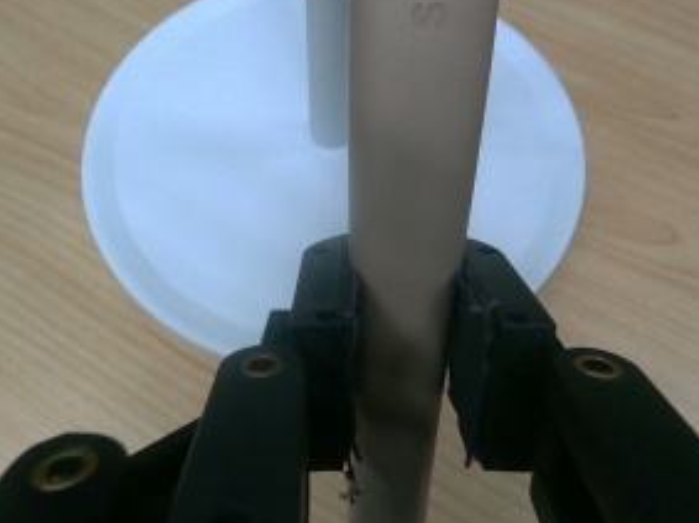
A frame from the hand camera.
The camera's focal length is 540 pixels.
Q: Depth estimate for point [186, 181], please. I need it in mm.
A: 217
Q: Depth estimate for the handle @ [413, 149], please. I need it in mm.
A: 74
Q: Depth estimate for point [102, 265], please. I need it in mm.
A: 211
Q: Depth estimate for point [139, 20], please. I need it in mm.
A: 272
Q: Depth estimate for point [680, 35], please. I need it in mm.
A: 269
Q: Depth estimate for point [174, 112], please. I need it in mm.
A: 232
